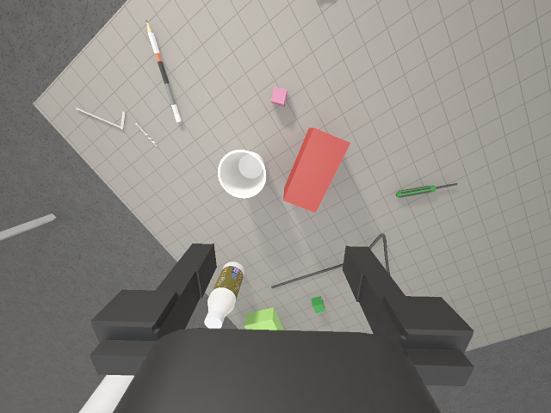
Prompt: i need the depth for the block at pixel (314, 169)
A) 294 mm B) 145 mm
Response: A

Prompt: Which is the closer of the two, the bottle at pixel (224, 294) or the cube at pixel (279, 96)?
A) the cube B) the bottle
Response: A

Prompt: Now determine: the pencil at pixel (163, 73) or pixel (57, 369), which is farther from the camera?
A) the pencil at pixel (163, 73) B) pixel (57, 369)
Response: B

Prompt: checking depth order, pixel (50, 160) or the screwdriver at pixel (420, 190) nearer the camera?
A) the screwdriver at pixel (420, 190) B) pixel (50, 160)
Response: A

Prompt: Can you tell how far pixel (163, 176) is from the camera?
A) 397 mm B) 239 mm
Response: A

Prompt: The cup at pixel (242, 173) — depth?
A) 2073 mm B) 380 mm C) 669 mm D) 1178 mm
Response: B

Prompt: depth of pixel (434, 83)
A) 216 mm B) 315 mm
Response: B

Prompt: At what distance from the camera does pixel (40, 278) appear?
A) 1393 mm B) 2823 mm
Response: A

